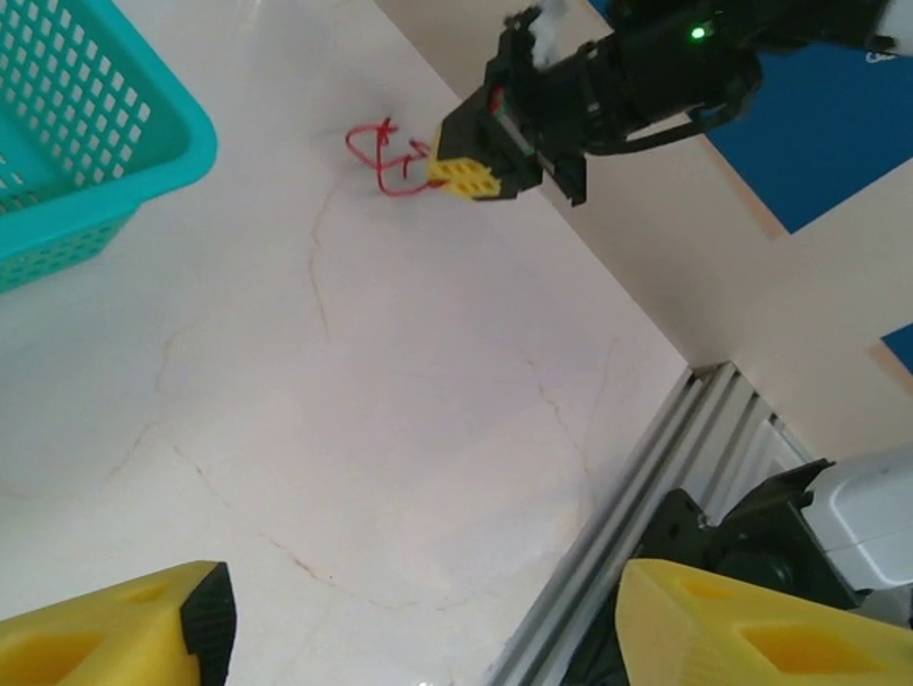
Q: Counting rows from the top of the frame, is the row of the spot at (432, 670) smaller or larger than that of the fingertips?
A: The row number is larger for the spot at (432, 670).
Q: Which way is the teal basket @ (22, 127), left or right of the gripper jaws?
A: Left.
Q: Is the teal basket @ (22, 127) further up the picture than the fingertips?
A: Yes.
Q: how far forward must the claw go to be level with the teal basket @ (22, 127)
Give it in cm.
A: About 29.8 cm, forward only.
